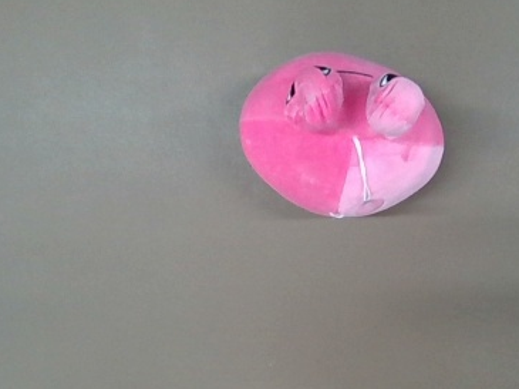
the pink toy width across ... 18 centimeters
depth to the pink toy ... 46 centimeters
